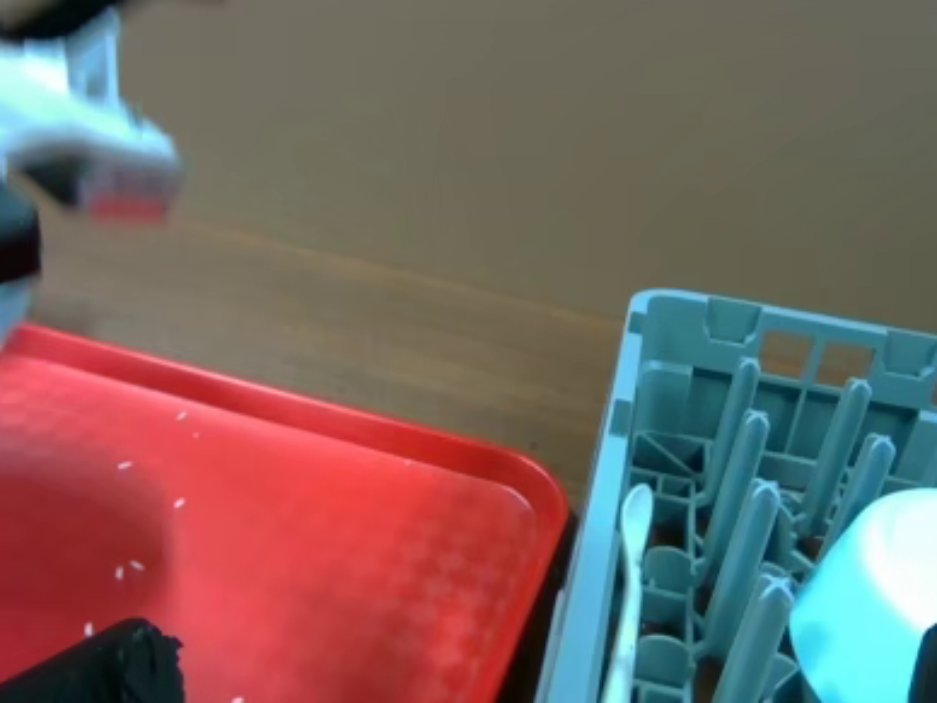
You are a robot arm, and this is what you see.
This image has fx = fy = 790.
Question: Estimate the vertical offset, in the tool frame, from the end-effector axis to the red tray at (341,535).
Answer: 15.1 cm down.

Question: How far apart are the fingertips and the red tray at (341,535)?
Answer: About 29.1 cm.

